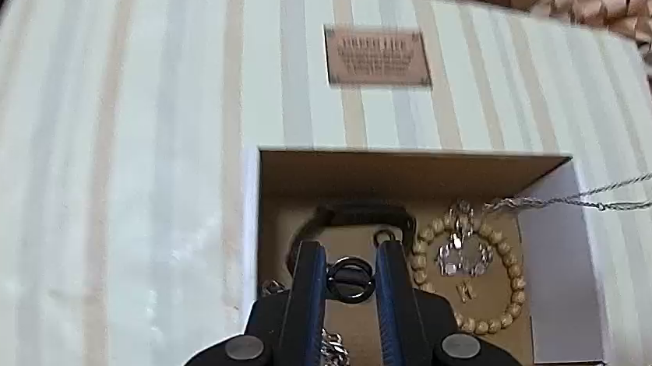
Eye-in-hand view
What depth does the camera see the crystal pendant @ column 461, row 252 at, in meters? 0.284 m.
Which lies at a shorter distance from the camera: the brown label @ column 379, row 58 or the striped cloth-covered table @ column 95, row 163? The striped cloth-covered table.
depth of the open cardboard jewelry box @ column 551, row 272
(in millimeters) 260 mm.
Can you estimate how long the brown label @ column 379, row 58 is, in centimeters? 7.5 cm.
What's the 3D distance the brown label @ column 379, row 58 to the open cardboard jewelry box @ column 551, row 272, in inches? 7.3 in.
